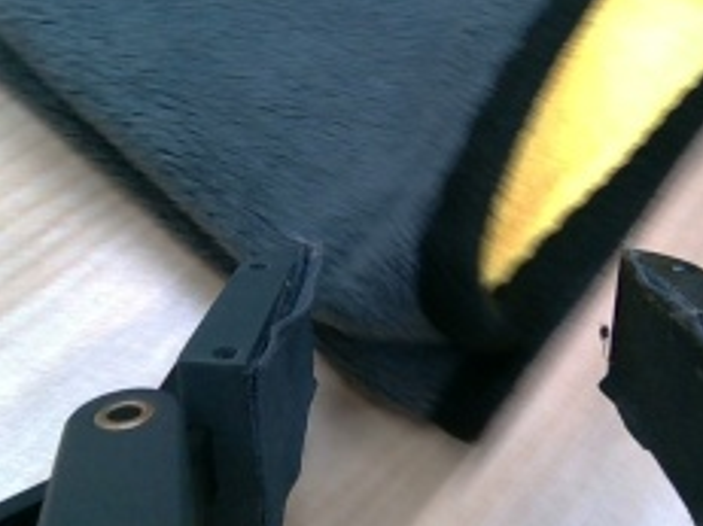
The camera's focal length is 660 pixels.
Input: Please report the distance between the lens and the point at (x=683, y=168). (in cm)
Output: About 17.3 cm
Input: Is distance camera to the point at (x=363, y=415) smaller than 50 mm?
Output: No
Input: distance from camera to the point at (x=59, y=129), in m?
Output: About 0.140 m
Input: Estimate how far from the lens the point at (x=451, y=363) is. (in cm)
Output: About 13.0 cm
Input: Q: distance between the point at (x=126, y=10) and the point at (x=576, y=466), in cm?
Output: About 13.5 cm
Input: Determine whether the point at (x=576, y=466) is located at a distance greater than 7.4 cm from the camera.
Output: Yes
